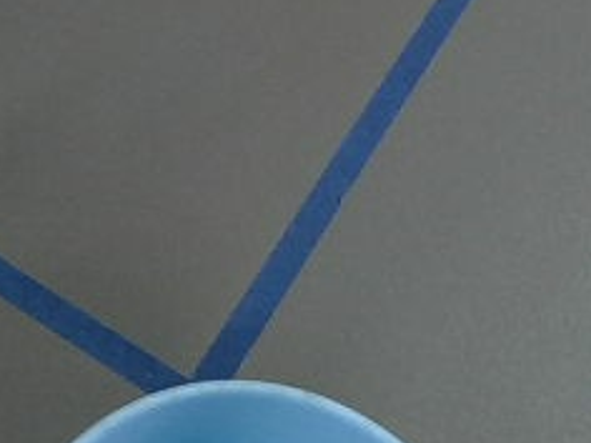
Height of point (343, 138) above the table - 0.00 metres
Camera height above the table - 0.30 metres
